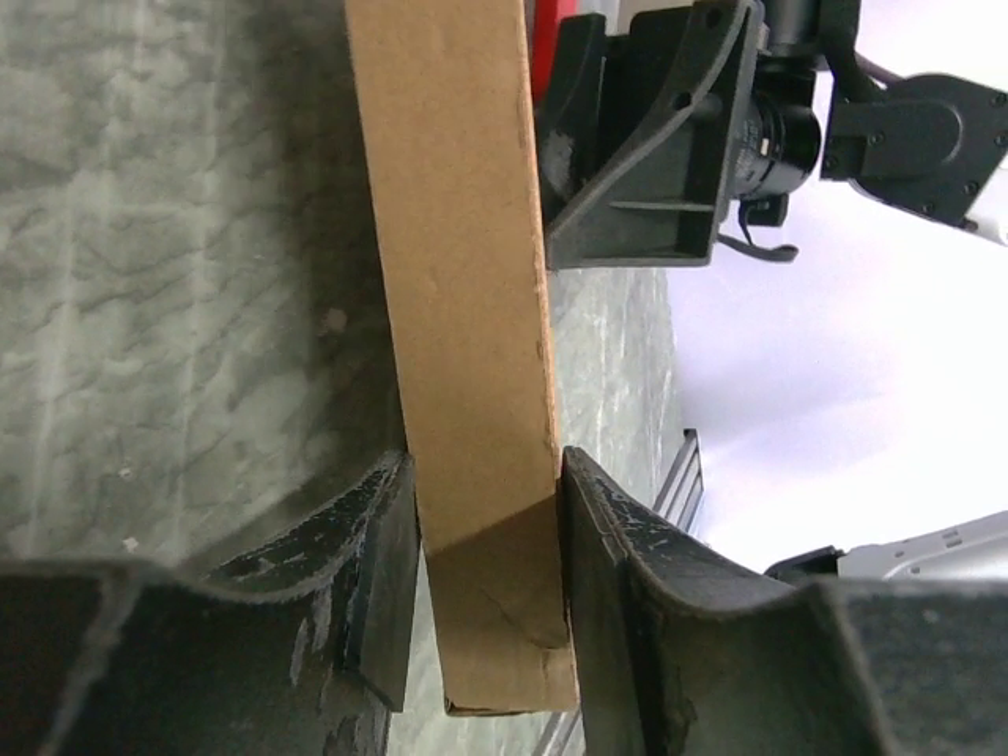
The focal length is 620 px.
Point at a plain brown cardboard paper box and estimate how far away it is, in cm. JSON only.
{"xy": [438, 63], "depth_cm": 11.7}
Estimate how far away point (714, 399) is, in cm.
67.7
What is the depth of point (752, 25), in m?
0.228
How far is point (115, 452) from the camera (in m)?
0.126
